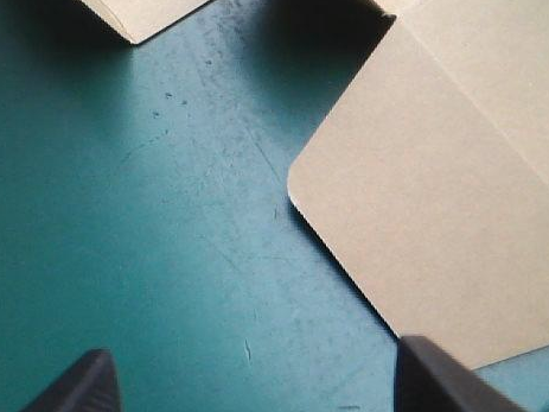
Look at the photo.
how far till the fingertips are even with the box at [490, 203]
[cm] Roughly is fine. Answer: Around 17 cm forward.
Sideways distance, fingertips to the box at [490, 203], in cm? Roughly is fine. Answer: 12 cm right, approximately.
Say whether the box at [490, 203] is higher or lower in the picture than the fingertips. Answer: The box at [490, 203] is higher in the picture.
